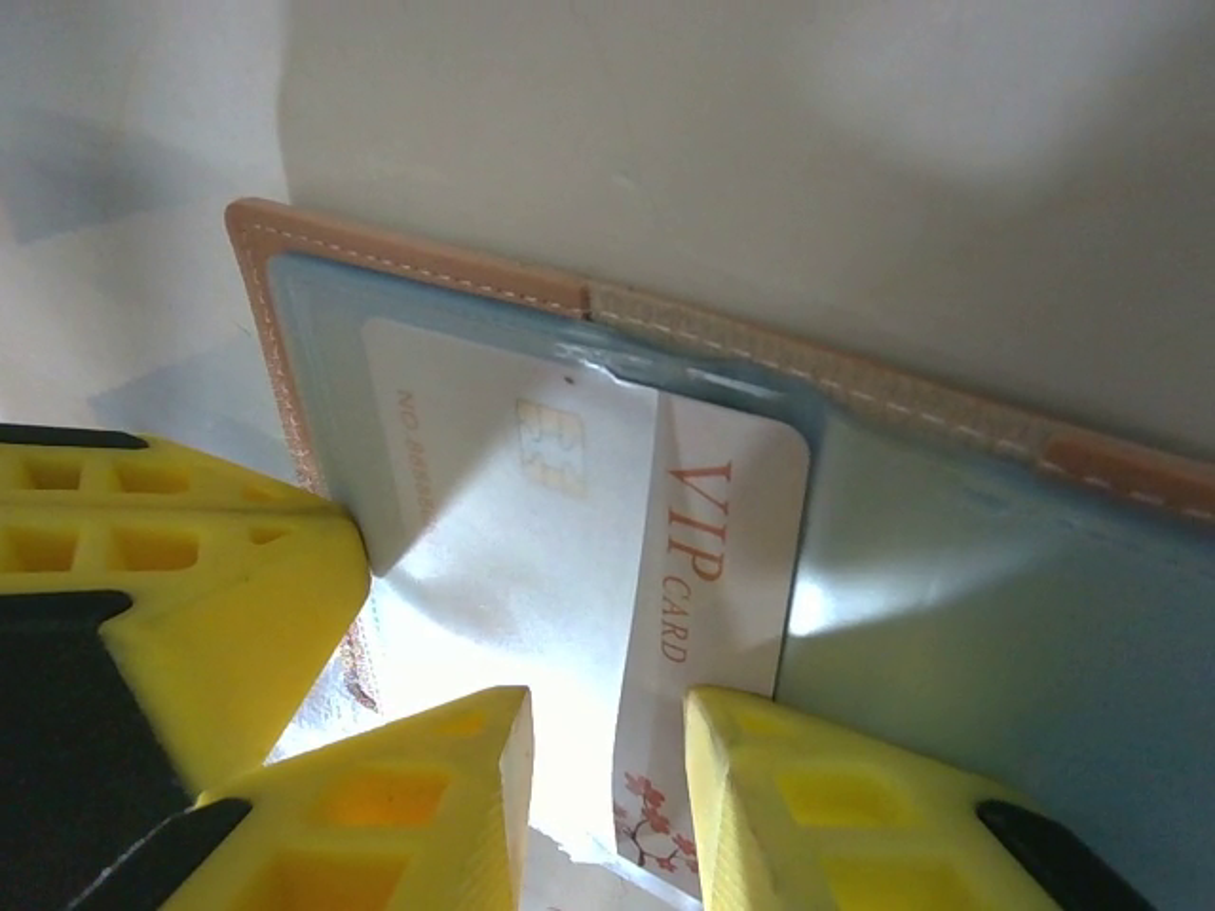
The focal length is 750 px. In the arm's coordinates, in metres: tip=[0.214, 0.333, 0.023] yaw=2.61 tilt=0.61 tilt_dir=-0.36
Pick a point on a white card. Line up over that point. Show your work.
White card: pixel (568, 496)
Spot straight below the gripper: (644, 686)
Offset right in the picture ≈ -0.012 m
Offset up in the picture ≈ 0.027 m
Picture right, in the arm's axes = (cos(yaw), sin(yaw)) = (cos(2.61), sin(2.61)) = (-0.862, 0.507)
Picture up, in the arm's axes = (-sin(yaw), cos(yaw)) = (-0.507, -0.862)
Move = offset right × picture right + offset up × picture up = -0.012 × (-0.862, 0.507) + 0.027 × (-0.507, -0.862) = (-0.003, -0.029) m
New position = tip + move = (0.214, 0.333) + (-0.003, -0.029) = (0.211, 0.304) m
Length of the move = √((-0.003)² + (-0.029)²) = 0.029 m
Lined up already (within 0.02 m)? 0.029 ≥ 0.02, so no
